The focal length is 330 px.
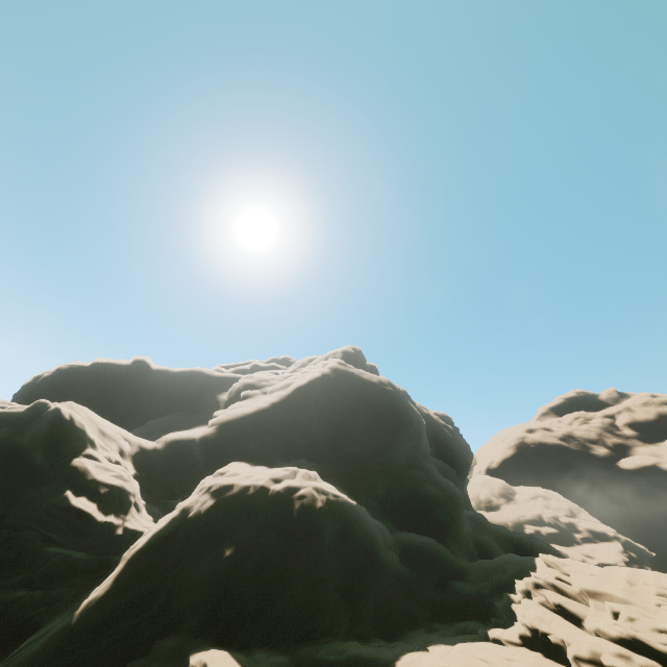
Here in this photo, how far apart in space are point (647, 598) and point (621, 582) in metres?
1.29

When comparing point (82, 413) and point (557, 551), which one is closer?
point (82, 413)

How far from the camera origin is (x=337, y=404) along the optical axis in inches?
1305

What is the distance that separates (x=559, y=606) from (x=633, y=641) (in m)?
2.60

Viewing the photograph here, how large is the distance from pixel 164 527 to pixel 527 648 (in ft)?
50.0

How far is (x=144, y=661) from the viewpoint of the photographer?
1105 centimetres

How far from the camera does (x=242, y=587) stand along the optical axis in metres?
13.0

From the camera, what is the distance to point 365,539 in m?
17.9

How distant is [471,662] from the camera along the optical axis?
432 inches

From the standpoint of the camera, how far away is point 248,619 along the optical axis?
12656mm

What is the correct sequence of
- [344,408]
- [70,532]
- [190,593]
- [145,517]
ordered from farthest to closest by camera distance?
1. [344,408]
2. [145,517]
3. [70,532]
4. [190,593]

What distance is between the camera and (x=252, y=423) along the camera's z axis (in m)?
28.2

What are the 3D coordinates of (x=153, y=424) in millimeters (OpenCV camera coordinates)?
(-17890, 9075, 33188)

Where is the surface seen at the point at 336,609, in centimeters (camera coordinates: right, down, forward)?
(11, 1173, 1420)

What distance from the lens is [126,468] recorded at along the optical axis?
20344 mm

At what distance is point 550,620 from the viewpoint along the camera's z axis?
1161 centimetres

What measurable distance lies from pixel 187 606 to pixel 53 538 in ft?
23.9

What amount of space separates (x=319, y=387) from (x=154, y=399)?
71.1ft

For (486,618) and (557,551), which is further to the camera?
(557,551)

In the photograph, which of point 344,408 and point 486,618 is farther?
point 344,408

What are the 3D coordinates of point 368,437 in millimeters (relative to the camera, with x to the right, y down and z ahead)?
(3281, 9746, 31344)

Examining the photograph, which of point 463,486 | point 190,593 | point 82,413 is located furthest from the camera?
point 463,486

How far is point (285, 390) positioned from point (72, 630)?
22333 millimetres
